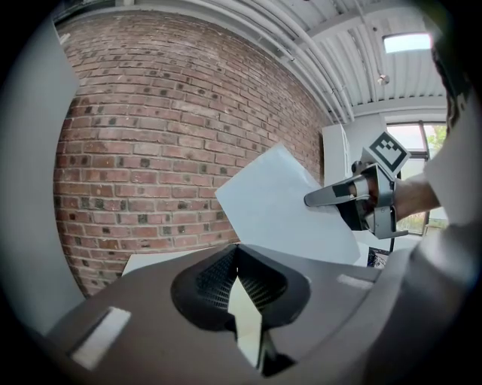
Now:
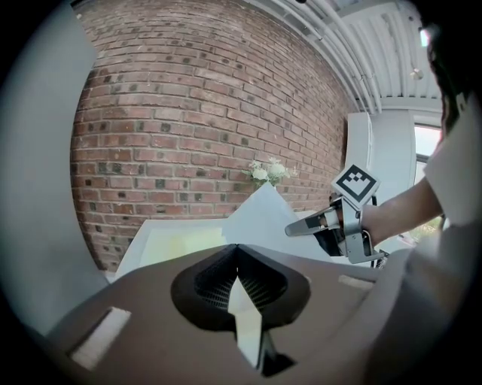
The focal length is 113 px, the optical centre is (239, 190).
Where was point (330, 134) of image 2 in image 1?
[306, 151]
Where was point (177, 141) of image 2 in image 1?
[157, 176]
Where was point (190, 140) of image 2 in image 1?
[170, 174]
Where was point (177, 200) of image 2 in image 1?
[160, 234]
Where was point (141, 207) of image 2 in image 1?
[126, 243]
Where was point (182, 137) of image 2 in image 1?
[162, 171]
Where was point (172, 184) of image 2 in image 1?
[155, 219]
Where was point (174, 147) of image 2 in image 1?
[154, 181]
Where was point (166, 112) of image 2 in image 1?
[145, 147]
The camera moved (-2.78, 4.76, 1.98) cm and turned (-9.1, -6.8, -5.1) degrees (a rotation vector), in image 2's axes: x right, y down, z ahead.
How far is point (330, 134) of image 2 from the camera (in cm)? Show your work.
In image 1: (306, 151)
Lens distortion: too large to triangulate
Estimated depth ≈ 87.8 cm
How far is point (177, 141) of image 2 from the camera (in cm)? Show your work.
In image 1: (157, 176)
Lens distortion: too large to triangulate
Estimated depth ≈ 41.5 cm
